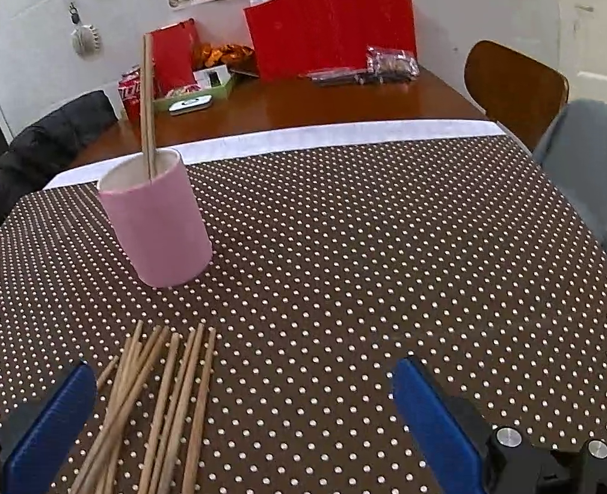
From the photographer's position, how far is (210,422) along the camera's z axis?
0.225 metres

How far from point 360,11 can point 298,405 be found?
0.838 metres

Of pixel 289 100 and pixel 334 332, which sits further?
pixel 289 100

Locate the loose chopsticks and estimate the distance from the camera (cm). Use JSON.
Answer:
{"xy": [147, 464], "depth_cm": 19.5}

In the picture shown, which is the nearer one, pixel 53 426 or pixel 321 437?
pixel 53 426

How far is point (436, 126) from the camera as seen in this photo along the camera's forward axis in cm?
52.4

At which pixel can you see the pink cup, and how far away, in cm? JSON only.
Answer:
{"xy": [156, 220], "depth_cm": 28.9}

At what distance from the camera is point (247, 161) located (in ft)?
1.661

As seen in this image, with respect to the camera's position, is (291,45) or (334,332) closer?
(334,332)

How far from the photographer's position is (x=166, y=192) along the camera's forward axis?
0.928 feet

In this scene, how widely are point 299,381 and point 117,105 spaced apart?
45.64 inches

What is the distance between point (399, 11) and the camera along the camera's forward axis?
73.8cm

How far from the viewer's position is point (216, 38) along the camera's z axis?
0.953 m

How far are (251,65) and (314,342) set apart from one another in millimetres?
858

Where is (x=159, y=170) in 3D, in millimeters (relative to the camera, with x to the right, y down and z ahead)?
(-130, -71, 319)

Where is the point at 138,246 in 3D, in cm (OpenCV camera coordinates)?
(-14.3, -0.1, 30.0)

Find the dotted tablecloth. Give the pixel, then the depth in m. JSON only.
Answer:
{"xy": [363, 307], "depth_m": 0.286}

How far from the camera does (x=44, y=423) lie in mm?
65

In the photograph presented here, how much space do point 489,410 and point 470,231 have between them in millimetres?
183

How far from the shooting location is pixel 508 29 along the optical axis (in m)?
0.883
